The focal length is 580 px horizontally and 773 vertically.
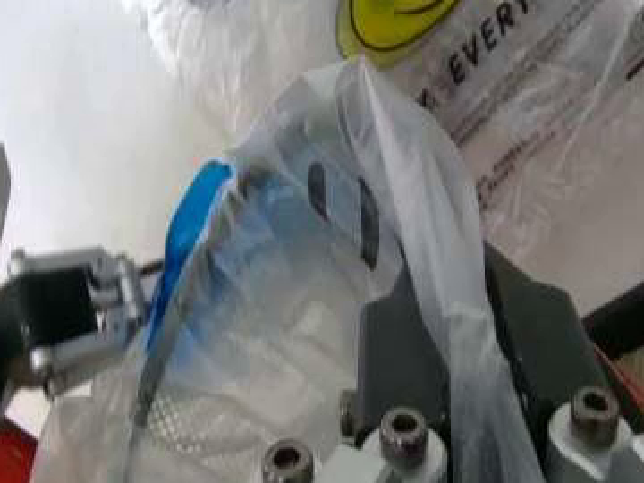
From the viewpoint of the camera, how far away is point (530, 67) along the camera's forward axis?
1.216 feet

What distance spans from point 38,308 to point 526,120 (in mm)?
297

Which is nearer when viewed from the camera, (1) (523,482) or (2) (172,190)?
(1) (523,482)

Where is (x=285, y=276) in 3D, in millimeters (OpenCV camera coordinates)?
(-12, 9, 205)

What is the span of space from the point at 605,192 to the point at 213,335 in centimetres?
35.4

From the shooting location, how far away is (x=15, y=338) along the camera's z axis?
0.868 ft

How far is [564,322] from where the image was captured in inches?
4.25

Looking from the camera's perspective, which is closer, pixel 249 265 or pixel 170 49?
pixel 249 265

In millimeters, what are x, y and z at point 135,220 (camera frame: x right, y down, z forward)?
(-184, -15, 604)

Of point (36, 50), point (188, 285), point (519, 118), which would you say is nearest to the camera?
point (188, 285)

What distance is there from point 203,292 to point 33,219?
0.482 meters

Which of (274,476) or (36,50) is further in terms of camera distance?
(36,50)

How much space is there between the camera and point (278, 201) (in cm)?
19.5

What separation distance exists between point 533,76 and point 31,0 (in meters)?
0.398

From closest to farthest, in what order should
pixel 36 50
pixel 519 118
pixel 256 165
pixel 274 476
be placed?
1. pixel 274 476
2. pixel 256 165
3. pixel 519 118
4. pixel 36 50

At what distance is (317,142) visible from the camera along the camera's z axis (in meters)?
0.163

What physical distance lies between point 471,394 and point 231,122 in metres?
0.341

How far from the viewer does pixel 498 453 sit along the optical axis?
9.4 centimetres

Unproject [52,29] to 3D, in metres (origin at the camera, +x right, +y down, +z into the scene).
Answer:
(-0.220, -0.130, 0.510)

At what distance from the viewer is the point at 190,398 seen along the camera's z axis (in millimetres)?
233

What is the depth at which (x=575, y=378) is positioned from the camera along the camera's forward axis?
9.7 centimetres

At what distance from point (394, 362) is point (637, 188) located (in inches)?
16.49

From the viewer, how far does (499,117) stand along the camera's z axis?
1.258 ft
